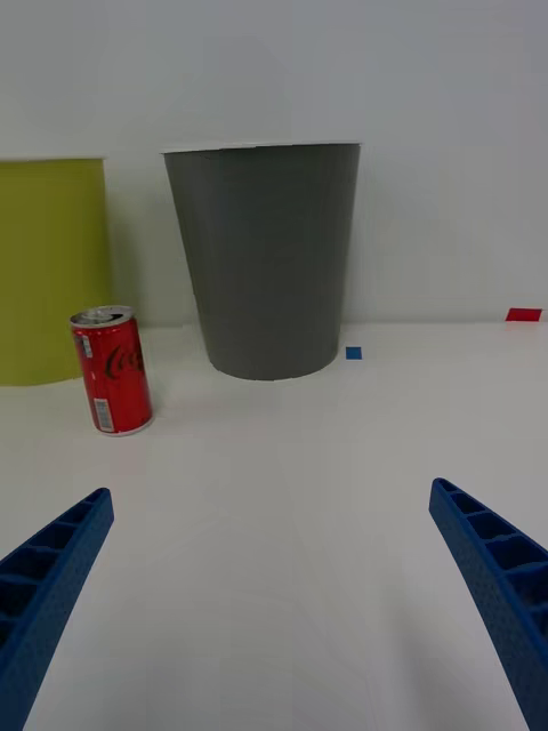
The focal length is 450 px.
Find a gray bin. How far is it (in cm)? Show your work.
Pixel: (267, 252)
Endpoints: (261, 146), (271, 379)
Size in pixels = sqrt((271 - 261)^2 + (379 - 146)^2) = 233 px
Physical size: about 22.5 cm
Depth = focal length * physical size / size in pixels = 450 * 22.5 / 233 = 43.5 cm
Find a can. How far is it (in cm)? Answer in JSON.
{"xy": [109, 348], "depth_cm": 35.5}
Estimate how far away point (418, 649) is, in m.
0.21
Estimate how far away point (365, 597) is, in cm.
23.8
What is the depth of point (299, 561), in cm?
26.2
